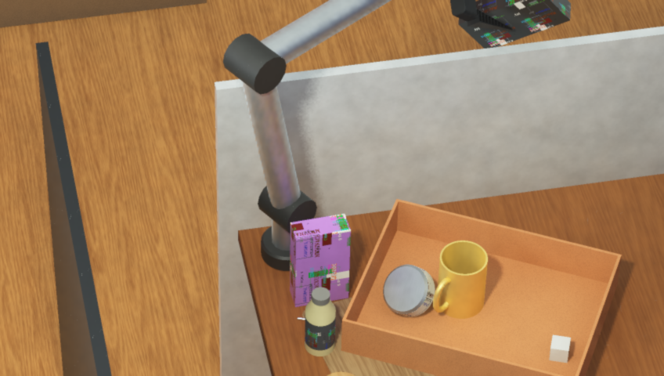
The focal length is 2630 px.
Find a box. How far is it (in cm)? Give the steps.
Position in the image: (319, 258)
Edges: (290, 260), (349, 260)
Size in the image = 349 - 290 = 59 px
Real size ≈ 10.0 cm
Depth = focal length × real size / size in the image = 2630 × 10.0 / 59 = 445.8 cm
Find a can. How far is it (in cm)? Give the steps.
Position in the image: (409, 291)
Edges: (399, 314), (418, 267)
Size in the image = √((418 - 399)² + (314 - 267)²) = 51 px
Real size ≈ 8.4 cm
Depth = focal length × real size / size in the image = 2630 × 8.4 / 51 = 433.2 cm
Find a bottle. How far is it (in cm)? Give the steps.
Position in the image: (319, 323)
Edges: (305, 321), (334, 322)
Size in the image = √((334 - 305)² + (322 - 321)²) = 29 px
Real size ≈ 4.8 cm
Depth = focal length × real size / size in the image = 2630 × 4.8 / 29 = 435.3 cm
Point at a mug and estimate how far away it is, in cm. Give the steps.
Position in the image: (461, 280)
Edges: (455, 317), (468, 241)
Size in the image = √((468 - 455)² + (317 - 241)²) = 77 px
Real size ≈ 13.0 cm
Depth = focal length × real size / size in the image = 2630 × 13.0 / 77 = 444.0 cm
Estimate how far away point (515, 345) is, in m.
4.413
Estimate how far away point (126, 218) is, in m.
5.664
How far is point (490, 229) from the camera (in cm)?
452.1
